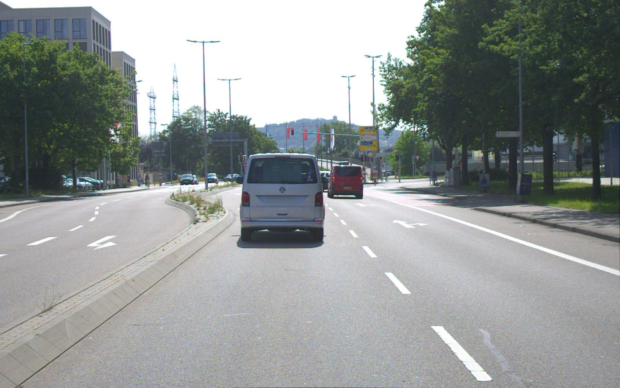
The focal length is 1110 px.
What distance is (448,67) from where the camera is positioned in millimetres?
58693

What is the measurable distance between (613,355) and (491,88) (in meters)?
49.3

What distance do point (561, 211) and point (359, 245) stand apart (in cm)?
1545

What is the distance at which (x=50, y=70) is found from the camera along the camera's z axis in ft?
239

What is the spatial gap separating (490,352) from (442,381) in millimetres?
1571

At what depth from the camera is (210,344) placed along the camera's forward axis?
389 inches

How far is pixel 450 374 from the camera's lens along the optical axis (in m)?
8.53

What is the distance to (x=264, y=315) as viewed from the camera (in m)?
12.0

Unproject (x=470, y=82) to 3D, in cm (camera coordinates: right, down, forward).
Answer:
(899, -593, 6131)

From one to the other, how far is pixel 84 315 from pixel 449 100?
59.3 m

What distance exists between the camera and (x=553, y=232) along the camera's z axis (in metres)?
27.9

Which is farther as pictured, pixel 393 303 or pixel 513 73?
pixel 513 73

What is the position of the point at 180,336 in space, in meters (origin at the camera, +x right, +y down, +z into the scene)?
(-1.20, 1.37, 10.45)

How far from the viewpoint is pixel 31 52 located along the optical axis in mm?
74575

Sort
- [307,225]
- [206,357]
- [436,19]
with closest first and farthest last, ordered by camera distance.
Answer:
[206,357] < [307,225] < [436,19]

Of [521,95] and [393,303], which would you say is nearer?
[393,303]

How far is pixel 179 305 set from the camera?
12.9 metres

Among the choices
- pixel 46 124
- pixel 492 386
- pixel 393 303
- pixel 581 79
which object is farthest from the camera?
pixel 46 124

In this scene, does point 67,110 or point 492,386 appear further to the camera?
point 67,110

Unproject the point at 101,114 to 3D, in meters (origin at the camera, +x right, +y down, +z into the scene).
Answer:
(-14.55, -5.30, 78.10)

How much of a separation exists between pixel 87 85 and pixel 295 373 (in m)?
69.4

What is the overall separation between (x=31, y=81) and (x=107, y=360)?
68171 mm

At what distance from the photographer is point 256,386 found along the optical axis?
805 centimetres
